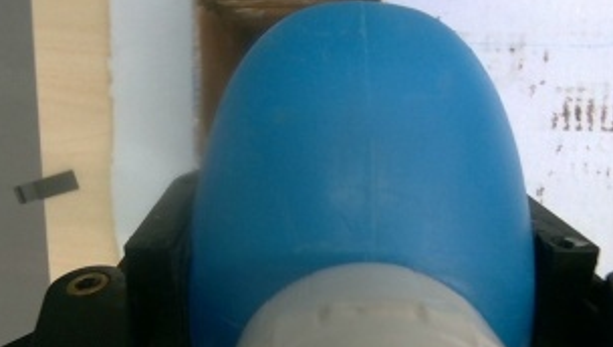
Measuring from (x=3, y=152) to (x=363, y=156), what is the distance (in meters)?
1.271

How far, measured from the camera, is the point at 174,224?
0.080 m

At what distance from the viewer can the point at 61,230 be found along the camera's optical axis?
17.82 inches

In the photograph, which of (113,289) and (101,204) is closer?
(113,289)

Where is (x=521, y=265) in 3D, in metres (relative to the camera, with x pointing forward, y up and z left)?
(0.076, -0.016, -0.037)

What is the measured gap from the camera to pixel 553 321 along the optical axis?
0.079 metres

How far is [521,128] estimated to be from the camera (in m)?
0.415

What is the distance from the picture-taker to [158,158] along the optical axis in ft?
1.390

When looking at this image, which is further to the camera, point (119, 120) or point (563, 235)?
point (119, 120)

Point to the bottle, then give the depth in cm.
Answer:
(359, 160), 7.0 cm

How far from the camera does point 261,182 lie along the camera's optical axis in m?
0.072

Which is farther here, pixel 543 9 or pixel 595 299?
pixel 543 9

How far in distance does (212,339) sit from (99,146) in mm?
413

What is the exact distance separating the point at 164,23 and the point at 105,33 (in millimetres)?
61

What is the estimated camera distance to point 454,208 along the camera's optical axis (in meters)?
0.071

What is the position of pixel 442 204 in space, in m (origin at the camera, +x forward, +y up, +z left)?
(0.071, -0.005, -0.022)

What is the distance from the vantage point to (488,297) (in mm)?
71

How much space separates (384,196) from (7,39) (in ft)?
4.108
